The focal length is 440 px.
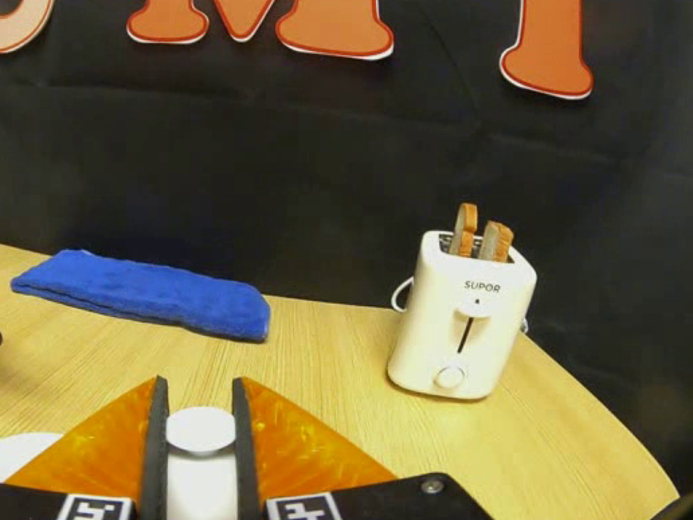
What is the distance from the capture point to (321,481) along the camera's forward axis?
0.100 metres

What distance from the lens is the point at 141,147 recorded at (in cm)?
57.1

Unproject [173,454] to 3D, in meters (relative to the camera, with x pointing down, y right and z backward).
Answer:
(0.069, -0.045, -0.111)

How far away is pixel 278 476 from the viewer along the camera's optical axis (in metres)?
0.101

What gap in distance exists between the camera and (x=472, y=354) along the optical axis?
0.422m

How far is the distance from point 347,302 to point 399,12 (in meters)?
0.490

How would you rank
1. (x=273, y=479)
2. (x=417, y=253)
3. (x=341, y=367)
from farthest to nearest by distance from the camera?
(x=417, y=253) > (x=341, y=367) > (x=273, y=479)

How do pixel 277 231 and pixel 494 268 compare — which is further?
pixel 277 231

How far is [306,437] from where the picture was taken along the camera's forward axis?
0.403 feet

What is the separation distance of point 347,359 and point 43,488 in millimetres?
474

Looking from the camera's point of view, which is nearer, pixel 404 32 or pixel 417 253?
pixel 404 32

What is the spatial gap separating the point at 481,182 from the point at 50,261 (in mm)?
676

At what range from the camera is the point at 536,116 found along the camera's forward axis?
0.539 metres

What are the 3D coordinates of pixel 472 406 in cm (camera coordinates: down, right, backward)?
(18.4, 15.2, -44.7)

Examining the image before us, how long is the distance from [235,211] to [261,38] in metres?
0.289

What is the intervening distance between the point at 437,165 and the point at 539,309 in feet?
1.057

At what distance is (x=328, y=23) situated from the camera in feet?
1.620

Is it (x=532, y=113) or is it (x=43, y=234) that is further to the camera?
(x=43, y=234)

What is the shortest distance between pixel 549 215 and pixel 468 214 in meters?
0.204

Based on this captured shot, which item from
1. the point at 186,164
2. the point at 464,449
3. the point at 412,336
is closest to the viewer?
the point at 464,449

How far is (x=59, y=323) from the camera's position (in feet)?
1.487

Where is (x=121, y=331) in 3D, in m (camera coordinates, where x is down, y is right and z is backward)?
(0.111, -0.273, -0.483)

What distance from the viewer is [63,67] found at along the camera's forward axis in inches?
19.79
